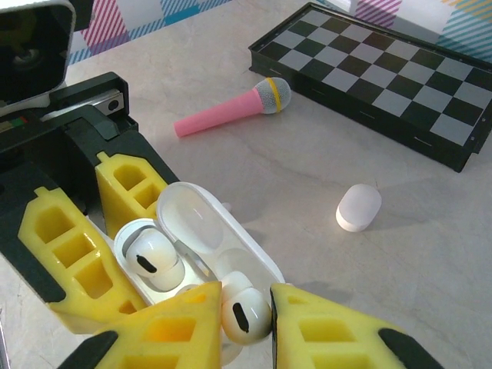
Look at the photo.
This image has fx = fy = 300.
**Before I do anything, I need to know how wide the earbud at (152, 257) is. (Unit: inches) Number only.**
0.5

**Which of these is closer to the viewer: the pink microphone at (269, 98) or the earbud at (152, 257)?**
earbud

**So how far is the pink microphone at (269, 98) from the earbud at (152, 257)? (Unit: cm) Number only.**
36.6

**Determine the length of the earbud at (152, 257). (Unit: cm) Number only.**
2.2

